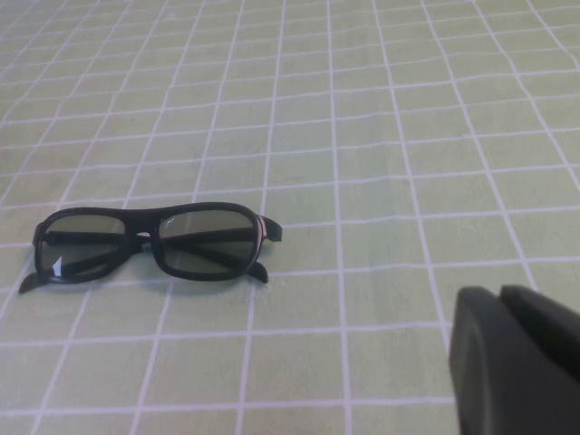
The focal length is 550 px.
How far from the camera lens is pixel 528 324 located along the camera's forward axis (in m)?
0.096

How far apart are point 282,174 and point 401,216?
97mm

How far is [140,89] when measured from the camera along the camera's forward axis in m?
0.538

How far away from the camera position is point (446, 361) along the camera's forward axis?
0.264 metres

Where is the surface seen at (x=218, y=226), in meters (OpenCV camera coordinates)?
(-0.044, -0.002, 0.345)

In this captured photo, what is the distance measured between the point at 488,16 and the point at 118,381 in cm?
49.8

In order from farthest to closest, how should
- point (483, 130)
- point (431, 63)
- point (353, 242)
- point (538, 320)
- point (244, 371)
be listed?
1. point (431, 63)
2. point (483, 130)
3. point (353, 242)
4. point (244, 371)
5. point (538, 320)

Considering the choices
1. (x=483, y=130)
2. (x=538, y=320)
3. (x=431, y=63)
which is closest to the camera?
(x=538, y=320)

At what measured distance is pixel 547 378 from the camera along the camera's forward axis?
7.9 cm

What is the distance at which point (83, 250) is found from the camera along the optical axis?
350 mm

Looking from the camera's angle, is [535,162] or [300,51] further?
[300,51]

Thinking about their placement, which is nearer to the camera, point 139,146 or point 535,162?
point 535,162

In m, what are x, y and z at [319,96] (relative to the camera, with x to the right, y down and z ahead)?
(0.027, -0.116, 0.481)

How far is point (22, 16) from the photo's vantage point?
758mm

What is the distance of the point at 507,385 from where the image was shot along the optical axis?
0.253 feet

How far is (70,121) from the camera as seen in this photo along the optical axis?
50.2cm

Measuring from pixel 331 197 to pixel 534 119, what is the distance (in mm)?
169

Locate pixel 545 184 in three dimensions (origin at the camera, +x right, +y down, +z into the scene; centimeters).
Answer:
(16.3, -2.9, 35.3)

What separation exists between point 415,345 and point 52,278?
0.220m

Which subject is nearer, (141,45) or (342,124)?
(342,124)

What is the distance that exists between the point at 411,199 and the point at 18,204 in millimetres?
284

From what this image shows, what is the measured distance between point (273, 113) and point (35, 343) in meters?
0.262

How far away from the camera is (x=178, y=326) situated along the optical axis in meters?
0.300
